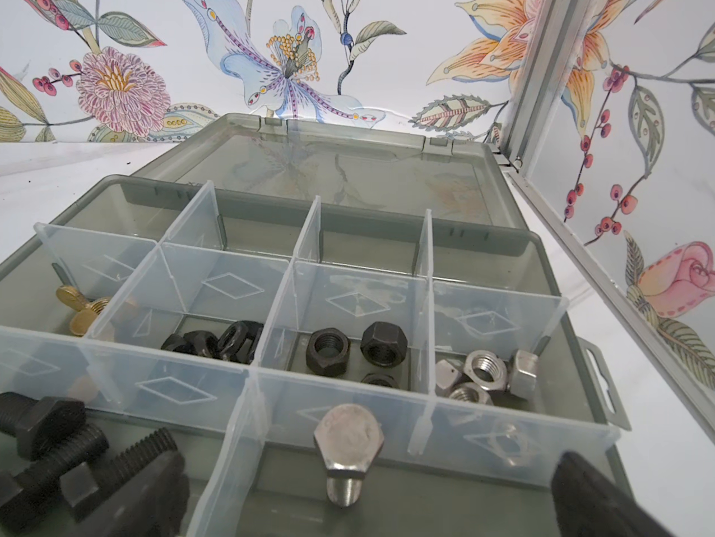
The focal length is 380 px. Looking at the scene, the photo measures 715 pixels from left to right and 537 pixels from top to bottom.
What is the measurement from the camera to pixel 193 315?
0.240 metres

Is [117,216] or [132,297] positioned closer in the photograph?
[132,297]

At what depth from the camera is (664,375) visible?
235 millimetres

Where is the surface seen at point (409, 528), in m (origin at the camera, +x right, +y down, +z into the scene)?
(0.023, 0.106, 0.167)

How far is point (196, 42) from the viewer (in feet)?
1.309

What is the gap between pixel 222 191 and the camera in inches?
10.42

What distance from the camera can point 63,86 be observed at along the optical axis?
0.406 m

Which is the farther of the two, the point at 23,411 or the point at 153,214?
the point at 153,214

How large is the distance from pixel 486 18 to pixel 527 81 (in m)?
0.086

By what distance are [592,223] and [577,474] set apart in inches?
15.78

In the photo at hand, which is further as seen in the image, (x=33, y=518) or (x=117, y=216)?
(x=117, y=216)

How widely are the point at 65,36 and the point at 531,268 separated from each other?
1.577 feet

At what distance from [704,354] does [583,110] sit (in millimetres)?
266

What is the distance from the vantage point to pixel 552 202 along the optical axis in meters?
0.479

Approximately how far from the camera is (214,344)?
220mm

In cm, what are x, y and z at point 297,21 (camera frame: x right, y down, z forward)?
(-6.3, -24.3, 39.6)

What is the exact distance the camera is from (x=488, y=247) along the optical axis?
0.844 feet

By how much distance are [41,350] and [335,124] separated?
37.3 cm

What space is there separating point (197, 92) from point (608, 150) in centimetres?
45.1

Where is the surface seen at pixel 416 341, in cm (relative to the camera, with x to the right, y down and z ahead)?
(3.3, 3.8, 21.2)

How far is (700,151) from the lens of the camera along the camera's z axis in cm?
29.5

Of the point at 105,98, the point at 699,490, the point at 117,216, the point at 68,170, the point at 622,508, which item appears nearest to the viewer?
the point at 622,508

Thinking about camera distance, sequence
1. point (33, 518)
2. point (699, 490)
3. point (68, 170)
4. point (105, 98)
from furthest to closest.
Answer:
point (105, 98), point (68, 170), point (699, 490), point (33, 518)
